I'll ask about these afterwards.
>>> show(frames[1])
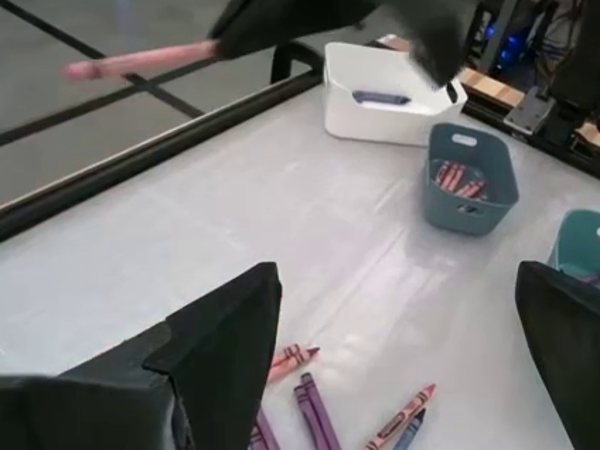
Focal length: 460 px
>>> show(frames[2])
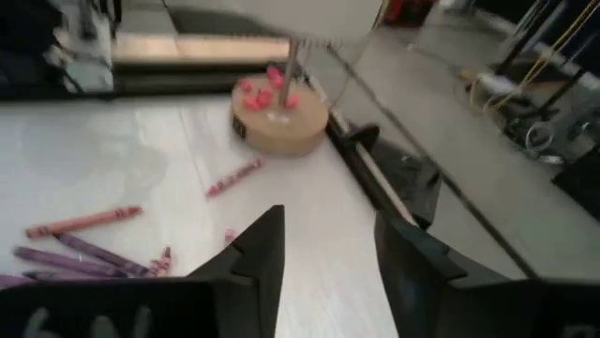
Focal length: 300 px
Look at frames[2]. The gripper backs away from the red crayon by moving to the right.
